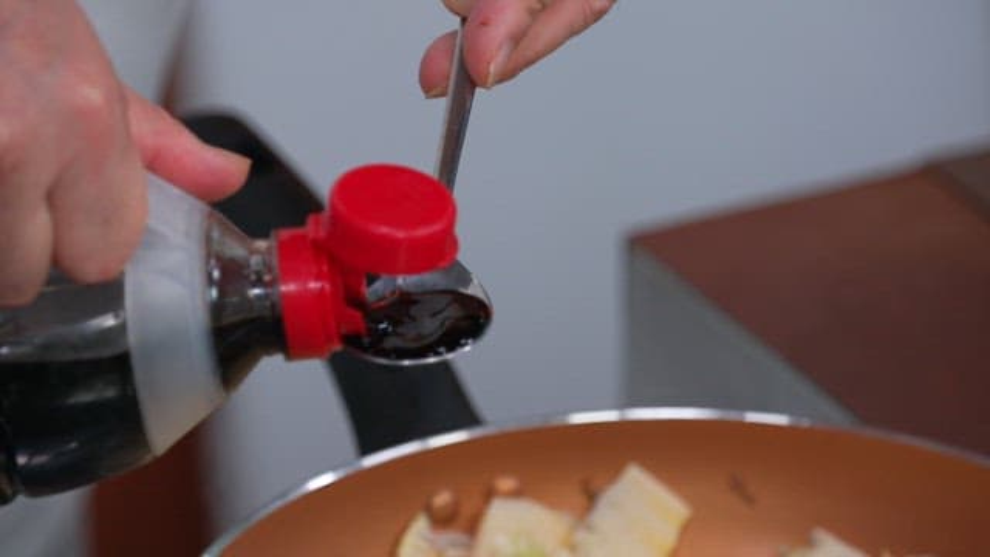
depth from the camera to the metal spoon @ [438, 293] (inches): 22.6
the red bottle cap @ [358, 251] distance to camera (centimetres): 53.7
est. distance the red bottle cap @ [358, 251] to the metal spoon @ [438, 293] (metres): 0.043
